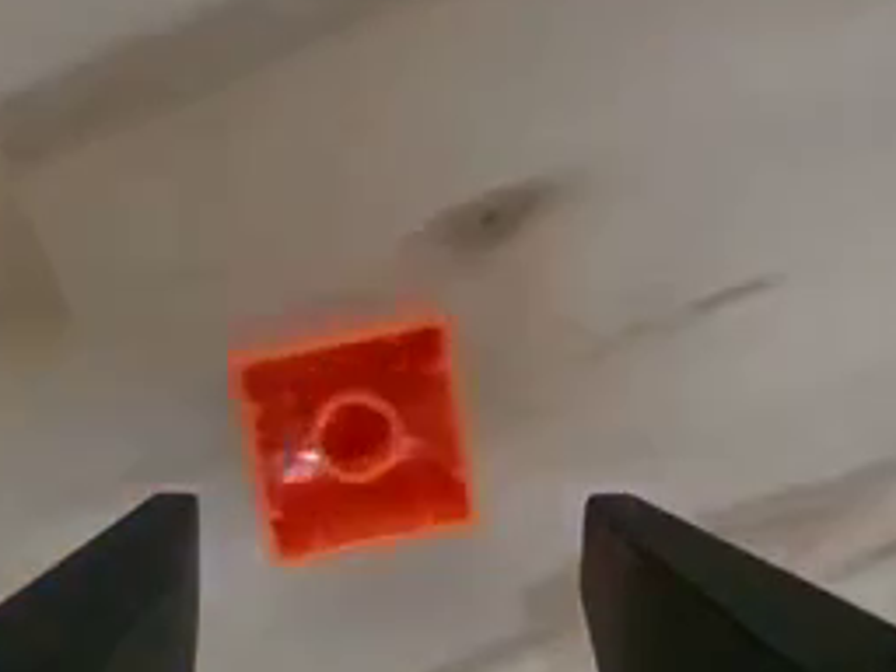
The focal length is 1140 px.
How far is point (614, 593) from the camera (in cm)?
9.9
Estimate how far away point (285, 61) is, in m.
0.178
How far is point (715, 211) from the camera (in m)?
0.188
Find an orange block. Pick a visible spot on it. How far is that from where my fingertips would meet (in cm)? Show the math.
Where the fingertips would meet: at (398, 538), depth ~ 11.0 cm
Orange block: at (348, 404), depth ~ 16.4 cm
Forward = object depth - fingertip depth = 16.4 - 11.0 = 5.4 cm
Right of the fingertips ~ -0.2 cm
Down from the fingertips ~ -1.0 cm
Distance = sqrt(forward**2 + right**2 + down**2) = sqrt(5.4**2 + (-0.2)**2 + (-1.0)**2) = 5.5 cm
